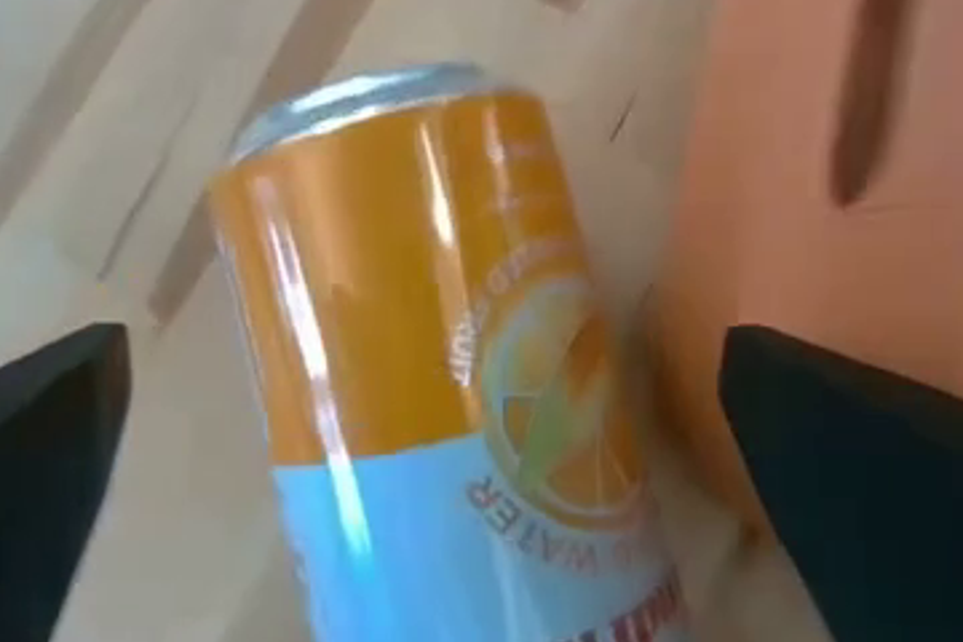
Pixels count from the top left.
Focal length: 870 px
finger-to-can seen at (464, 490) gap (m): 0.026
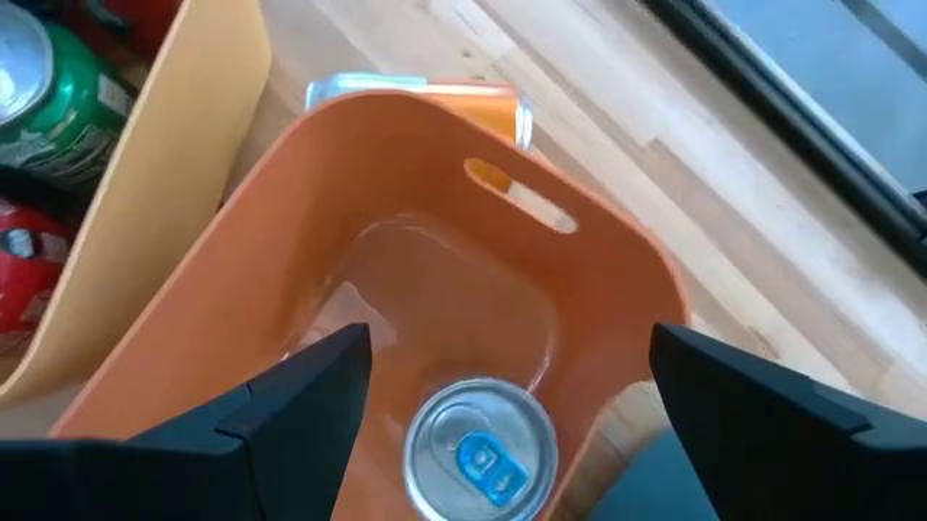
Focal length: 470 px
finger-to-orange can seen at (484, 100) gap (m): 0.184
